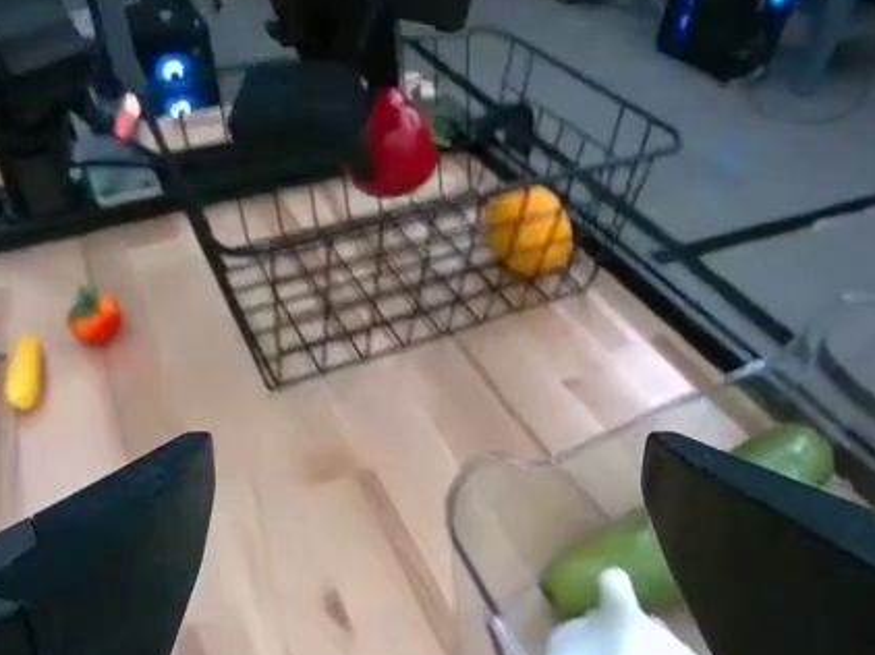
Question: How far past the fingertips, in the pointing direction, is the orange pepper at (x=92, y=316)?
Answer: 0.305 metres

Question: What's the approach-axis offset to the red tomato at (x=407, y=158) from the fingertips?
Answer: 0.344 metres

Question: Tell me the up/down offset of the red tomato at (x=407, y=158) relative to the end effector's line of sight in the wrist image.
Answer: 0.024 metres up

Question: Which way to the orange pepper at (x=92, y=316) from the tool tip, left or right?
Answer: left

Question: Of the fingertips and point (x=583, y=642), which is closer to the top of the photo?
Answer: the fingertips

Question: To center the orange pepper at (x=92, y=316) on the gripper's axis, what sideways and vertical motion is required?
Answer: 0.193 metres left and 0.068 metres down

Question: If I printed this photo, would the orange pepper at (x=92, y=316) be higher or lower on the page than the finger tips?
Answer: higher

